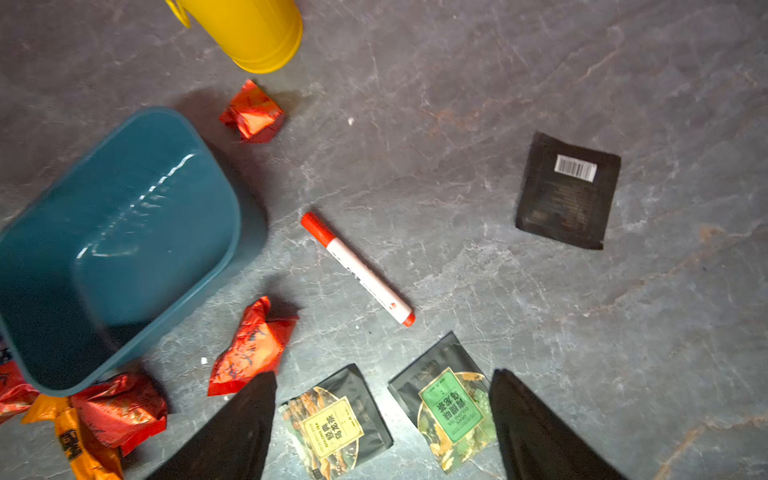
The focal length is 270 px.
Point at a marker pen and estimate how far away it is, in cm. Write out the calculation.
Location: (348, 259)
Edges: (303, 216), (413, 323)
Span in pixels = √((413 − 303)² + (323 − 216)²) = 153 px
True span ≈ 14.4 cm
Depth = focal length × true span / span in pixels = 270 × 14.4 / 153 = 25.4 cm
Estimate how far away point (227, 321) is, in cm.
28.8
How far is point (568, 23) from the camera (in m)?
0.27
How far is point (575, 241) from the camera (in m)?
0.25
